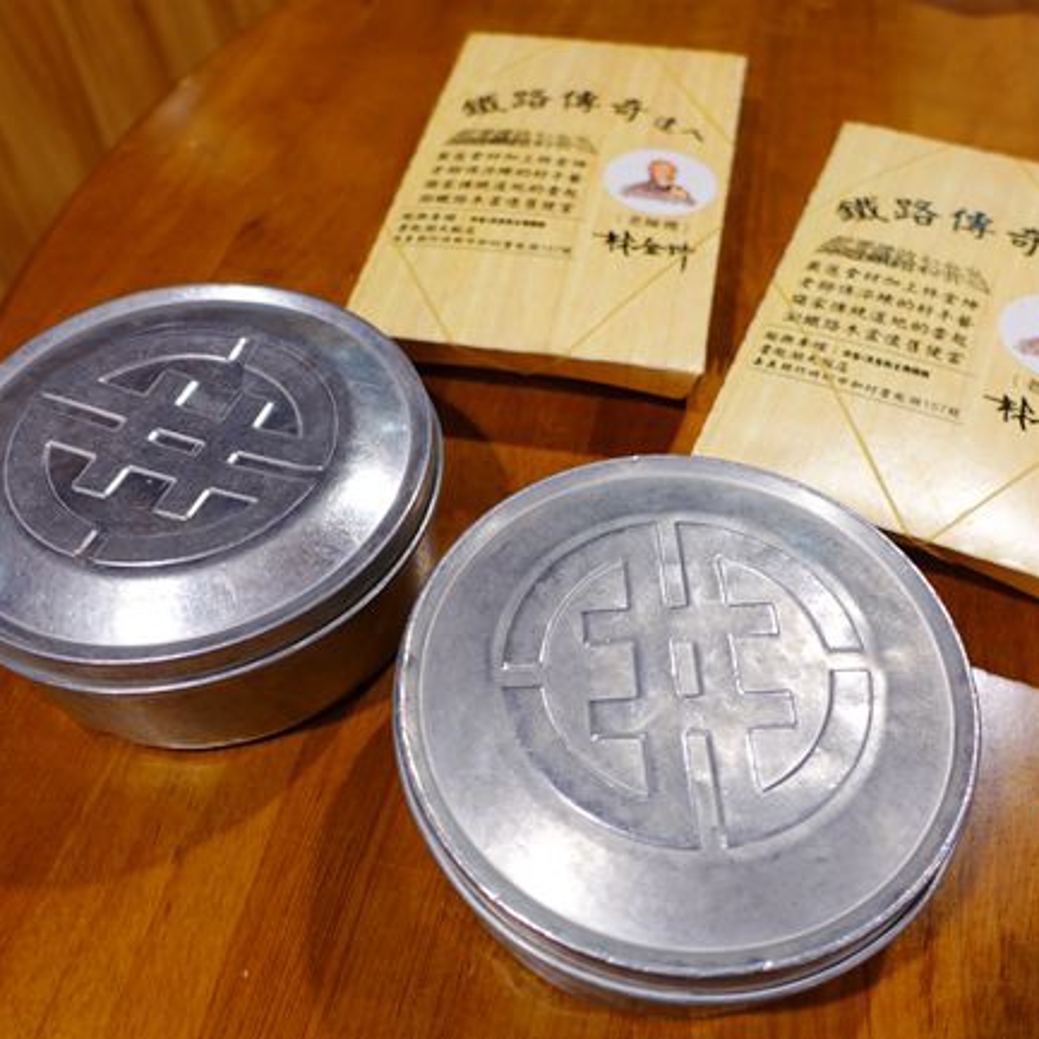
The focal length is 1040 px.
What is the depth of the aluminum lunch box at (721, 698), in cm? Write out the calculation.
Edge pixels: (392, 730), (979, 730)
Real size: about 15.9 cm
Size in pixels = 979 - 392 = 587 px
Distance = focal length * real size / size in pixels = 1040 * 15.9 / 587 = 28.2 cm
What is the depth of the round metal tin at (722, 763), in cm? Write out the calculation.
Edge pixels: (392, 730), (979, 730)
Real size: about 15.9 cm
Size in pixels = 979 - 392 = 587 px
Distance = focal length * real size / size in pixels = 1040 * 15.9 / 587 = 28.2 cm
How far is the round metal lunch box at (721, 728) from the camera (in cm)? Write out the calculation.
Edge pixels: (392, 728), (980, 728)
Real size: about 16.0 cm
Size in pixels = 980 - 392 = 588 px
Distance = focal length * real size / size in pixels = 1040 * 16.0 / 588 = 28.3 cm
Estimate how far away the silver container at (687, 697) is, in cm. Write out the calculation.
Edge pixels: (392, 730), (981, 730)
Real size: about 16.0 cm
Size in pixels = 981 - 392 = 589 px
Distance = focal length * real size / size in pixels = 1040 * 16.0 / 589 = 28.3 cm
